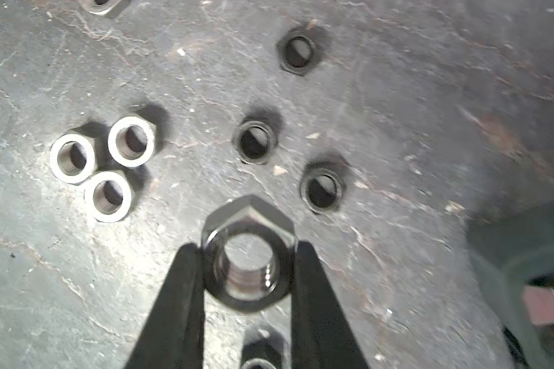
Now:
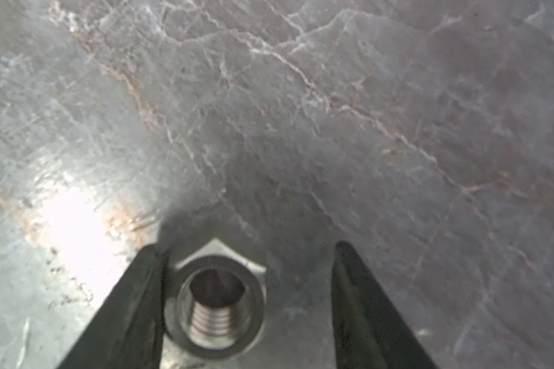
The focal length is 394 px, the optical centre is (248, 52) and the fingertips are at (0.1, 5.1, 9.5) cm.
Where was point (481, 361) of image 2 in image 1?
[236, 10]
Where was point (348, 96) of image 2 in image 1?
out of view
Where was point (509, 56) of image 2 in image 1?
out of view
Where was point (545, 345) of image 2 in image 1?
out of view
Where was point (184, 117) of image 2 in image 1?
out of view
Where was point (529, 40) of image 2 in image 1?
out of view
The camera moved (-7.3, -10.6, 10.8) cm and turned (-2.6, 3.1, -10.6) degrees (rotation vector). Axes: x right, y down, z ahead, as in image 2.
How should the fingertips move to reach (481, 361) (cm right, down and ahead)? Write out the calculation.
Match in image 1: (236, 10)
Lens distortion: small
Without the rotation = (236, 10) rotated by (2.6, -3.1, 10.6) degrees = (224, -12)
Shift in y = -12 − 361 = -373 px
Pixels from centre = -12 − 52 = -64 px
Depth = (focal length × move down − pixels from centre × move ahead) / shift = (394 × (-10.6) − (-64) × 10.8) / (-373) = (-4176.4 − (-691.2)) / (-373) = -3485.2 / (-373) = 9.3 cm
Right of the camera ≈ 5.6 cm
Down from the camera ≈ 6.9 cm
From the fingertips = (right, down, depth) − fingertips = (5.6, 6.9, 9.3) − (0.1, 5.1, 9.5) = (5.5, 1.8, -0.2) cm
Would the fingertips close on that exact spot? no
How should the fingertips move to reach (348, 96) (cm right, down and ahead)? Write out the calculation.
Match in image 1: out of view, so can't triangulate
Estimated depth ≈ 10.2 cm
Right of the camera = (x − centre x) × depth / focal length = (348 − 248) × 10.2 / 394 = 2.6 cm
Down from the camera = (y − centre y) × depth / focal length = (96 − 52) × 10.2 / 394 = 1.1 cm
From the fingertips = (right, down, depth) − fingertips = (2.6, 1.1, 10.2) − (0.1, 5.1, 9.5) = (2.5, -4.0, 0.7) cm
Would the fingertips close on that exact spot? no
